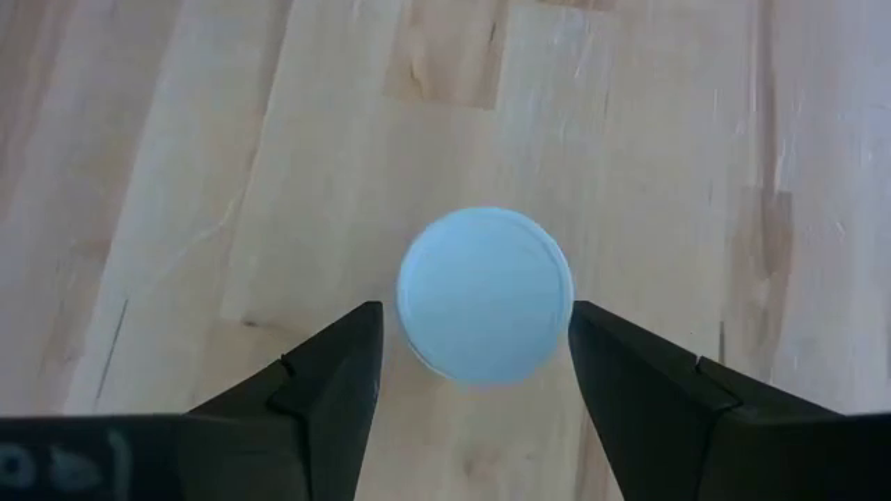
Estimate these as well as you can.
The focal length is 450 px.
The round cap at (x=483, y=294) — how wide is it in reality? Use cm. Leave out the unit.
3.5
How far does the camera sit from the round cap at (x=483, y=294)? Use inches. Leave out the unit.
3.5
